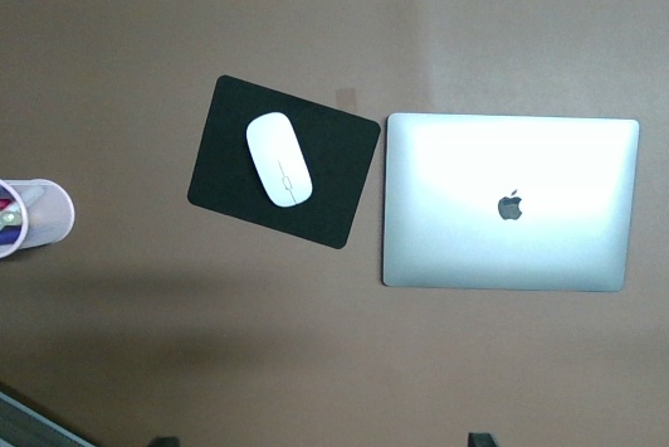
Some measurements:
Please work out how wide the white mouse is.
~5.7 centimetres
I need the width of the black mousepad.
~20.5 centimetres
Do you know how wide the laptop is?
~20.9 centimetres
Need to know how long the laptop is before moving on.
~29.9 centimetres
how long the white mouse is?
~11.1 centimetres
